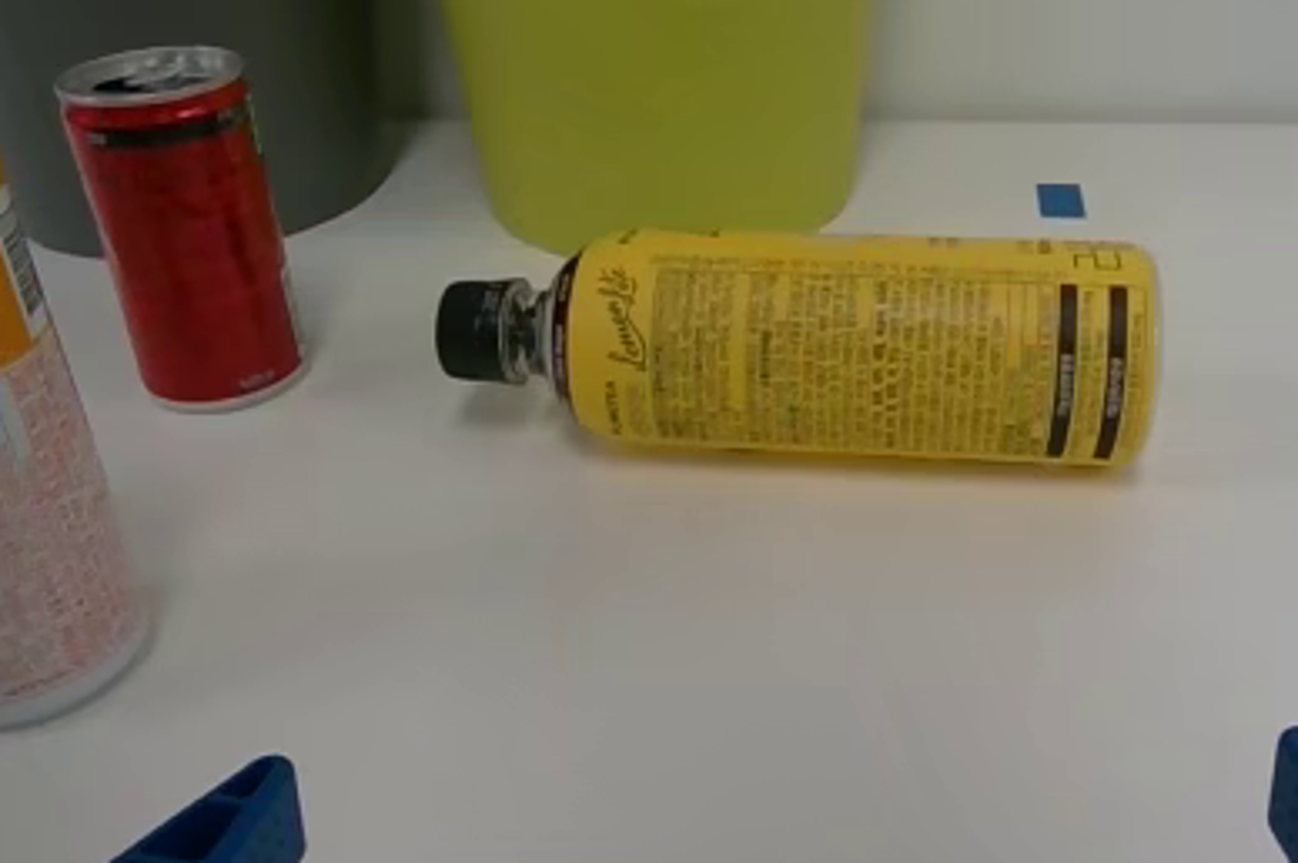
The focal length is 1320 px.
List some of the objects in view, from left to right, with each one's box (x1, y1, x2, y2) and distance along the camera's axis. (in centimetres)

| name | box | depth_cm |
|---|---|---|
| red soda can | [57, 47, 304, 411] | 37.8 |
| yellow plastic bottle | [435, 231, 1161, 468] | 35.1 |

